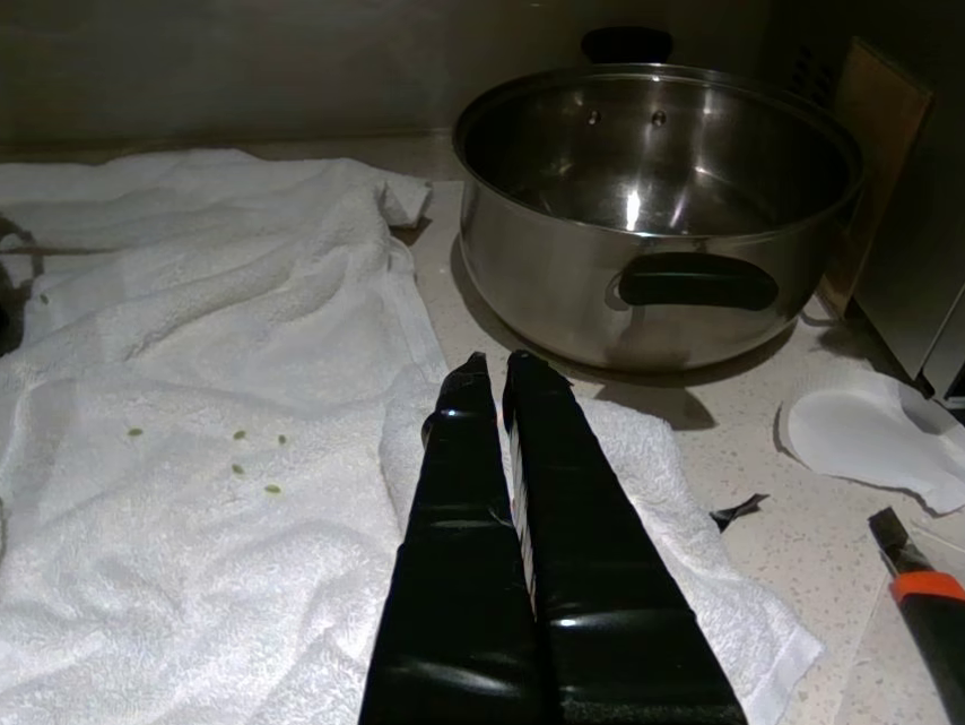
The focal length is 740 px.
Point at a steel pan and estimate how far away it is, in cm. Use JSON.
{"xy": [585, 282], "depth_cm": 39.2}
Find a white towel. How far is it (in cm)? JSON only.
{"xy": [179, 339], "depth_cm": 46.0}
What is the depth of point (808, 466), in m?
0.38
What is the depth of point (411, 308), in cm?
46.7
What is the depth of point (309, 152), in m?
0.64
